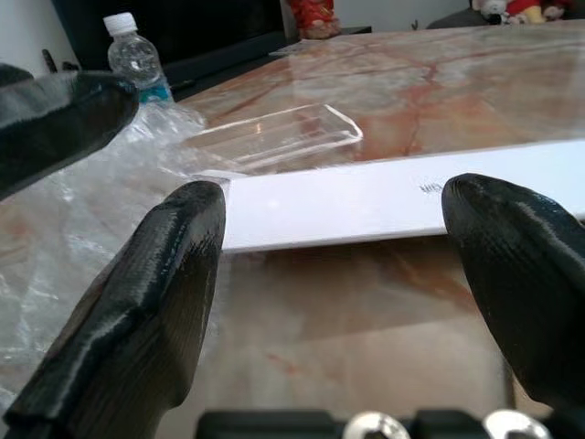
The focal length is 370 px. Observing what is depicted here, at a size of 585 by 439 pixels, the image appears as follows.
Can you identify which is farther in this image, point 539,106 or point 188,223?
point 539,106

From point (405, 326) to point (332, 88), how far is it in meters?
0.406

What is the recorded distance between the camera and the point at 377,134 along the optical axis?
341mm

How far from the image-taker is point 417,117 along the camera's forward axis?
1.188 ft

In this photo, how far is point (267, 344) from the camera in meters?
0.168

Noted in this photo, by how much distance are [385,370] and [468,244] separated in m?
0.082

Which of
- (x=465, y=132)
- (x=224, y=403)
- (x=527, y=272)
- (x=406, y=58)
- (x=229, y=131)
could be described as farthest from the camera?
(x=406, y=58)

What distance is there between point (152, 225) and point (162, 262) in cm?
1.0

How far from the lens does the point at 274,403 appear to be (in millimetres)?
144

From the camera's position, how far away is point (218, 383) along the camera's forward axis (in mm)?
156

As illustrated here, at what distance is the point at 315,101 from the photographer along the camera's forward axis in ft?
1.531

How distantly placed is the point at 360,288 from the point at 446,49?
0.538 meters

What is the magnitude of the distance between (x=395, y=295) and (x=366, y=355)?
0.036 meters

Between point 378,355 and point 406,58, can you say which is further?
point 406,58

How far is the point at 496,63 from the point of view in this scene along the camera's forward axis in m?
0.476

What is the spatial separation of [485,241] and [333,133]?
28.6cm

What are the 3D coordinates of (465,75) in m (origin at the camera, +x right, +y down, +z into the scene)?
(0.218, -0.172, 0.456)

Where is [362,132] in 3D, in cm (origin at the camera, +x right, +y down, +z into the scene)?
(6.9, -7.8, 35.3)

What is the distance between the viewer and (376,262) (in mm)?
199

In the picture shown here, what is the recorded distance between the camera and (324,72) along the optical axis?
588mm

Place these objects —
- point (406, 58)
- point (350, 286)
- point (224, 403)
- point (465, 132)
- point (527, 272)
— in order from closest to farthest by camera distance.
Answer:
point (527, 272) < point (224, 403) < point (350, 286) < point (465, 132) < point (406, 58)

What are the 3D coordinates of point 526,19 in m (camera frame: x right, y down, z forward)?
(0.947, -0.778, 1.474)

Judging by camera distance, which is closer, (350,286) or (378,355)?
(378,355)
